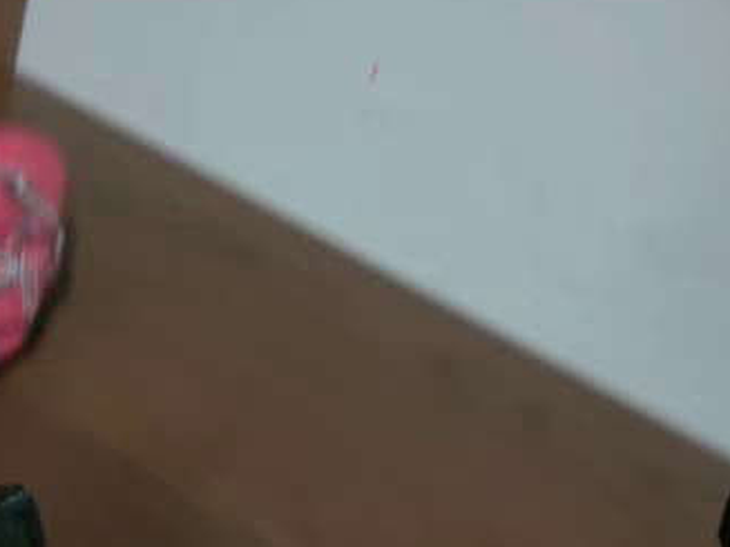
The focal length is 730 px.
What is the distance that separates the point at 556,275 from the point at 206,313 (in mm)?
316

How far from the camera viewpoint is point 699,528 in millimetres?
561

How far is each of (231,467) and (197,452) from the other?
0.072 ft

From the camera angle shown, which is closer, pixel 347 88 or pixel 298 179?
pixel 347 88

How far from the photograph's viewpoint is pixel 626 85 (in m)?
0.585

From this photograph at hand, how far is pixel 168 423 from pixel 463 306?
1.111 feet

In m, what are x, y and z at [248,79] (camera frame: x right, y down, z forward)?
(-0.109, -0.184, 0.686)

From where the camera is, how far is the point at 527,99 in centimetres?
61.3

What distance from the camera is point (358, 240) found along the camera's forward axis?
0.709 m

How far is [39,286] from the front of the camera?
0.432 metres

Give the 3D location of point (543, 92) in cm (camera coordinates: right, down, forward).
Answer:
(15.1, -15.3, 60.7)

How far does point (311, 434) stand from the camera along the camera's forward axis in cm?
48.3

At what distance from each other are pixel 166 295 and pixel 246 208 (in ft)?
0.596

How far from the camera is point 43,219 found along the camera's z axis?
1.462 feet

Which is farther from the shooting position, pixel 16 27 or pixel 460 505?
pixel 16 27

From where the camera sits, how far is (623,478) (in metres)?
0.575

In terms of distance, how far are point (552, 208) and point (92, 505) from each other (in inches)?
17.33

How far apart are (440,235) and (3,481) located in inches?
16.74

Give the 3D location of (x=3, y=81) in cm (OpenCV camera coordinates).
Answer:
(-36.1, -19.2, 72.8)

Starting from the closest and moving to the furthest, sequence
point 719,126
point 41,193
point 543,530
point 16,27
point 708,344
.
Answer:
point 41,193
point 543,530
point 719,126
point 708,344
point 16,27

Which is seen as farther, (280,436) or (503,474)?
(503,474)

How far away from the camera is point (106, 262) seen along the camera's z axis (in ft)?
1.802

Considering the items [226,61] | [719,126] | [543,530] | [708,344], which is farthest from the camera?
[226,61]
